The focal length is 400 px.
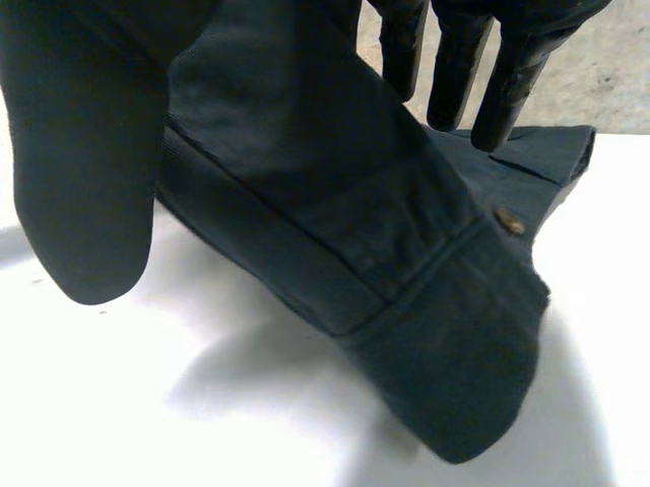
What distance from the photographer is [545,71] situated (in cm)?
61.6

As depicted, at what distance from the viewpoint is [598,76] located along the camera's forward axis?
587 millimetres

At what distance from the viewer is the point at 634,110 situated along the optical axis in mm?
579

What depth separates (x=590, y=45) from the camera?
0.579 m

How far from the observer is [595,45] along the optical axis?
1.888 feet

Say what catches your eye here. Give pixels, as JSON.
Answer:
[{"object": "waistband", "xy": [336, 202]}]

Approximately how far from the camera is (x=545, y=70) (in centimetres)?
61.5

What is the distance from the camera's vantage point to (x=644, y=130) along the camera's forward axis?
1.905ft

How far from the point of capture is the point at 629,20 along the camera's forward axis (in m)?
0.549
